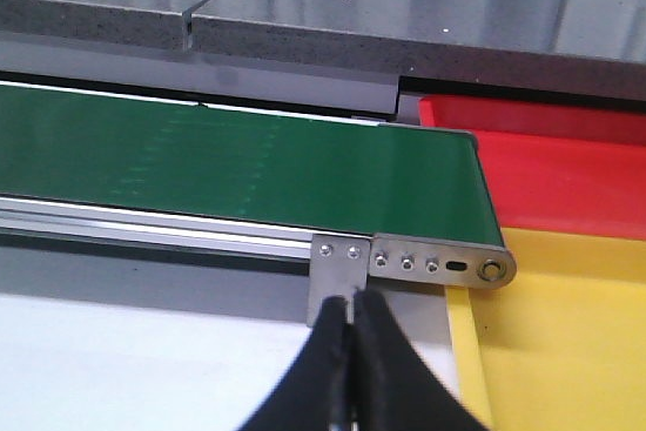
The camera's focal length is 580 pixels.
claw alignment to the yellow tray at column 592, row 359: right by 14.1cm and down by 15.0cm
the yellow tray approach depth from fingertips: 19.0cm
